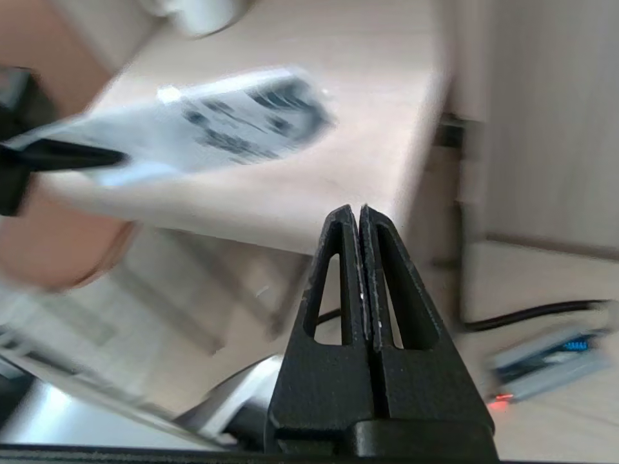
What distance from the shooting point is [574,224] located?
3.266 feet

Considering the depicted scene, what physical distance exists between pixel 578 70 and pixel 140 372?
1.33m

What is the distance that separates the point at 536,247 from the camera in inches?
45.24

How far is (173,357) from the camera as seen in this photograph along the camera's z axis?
126.7 cm

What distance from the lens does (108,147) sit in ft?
1.04

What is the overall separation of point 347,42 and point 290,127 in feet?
0.80

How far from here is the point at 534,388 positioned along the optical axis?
98.8 cm

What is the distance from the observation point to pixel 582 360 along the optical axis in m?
0.98

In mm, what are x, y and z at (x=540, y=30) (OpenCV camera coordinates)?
(349, -304, 612)

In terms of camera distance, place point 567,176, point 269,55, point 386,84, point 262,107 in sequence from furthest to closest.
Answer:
point 567,176 > point 269,55 > point 386,84 > point 262,107

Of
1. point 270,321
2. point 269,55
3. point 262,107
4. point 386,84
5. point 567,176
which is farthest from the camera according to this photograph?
point 270,321

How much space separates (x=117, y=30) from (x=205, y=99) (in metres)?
0.49

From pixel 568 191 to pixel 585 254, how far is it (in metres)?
0.30

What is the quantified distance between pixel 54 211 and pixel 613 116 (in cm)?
122.4

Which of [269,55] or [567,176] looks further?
[567,176]

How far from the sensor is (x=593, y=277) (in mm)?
1074

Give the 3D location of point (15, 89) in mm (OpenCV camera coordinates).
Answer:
(-230, -112, 331)

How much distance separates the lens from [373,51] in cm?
44.0

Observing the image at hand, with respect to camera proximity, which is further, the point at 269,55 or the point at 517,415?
the point at 517,415

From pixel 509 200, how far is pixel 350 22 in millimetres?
698

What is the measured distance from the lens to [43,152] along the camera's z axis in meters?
0.32

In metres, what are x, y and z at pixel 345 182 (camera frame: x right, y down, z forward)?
(0.032, -0.041, 0.351)

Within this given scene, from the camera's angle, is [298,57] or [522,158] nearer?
[298,57]
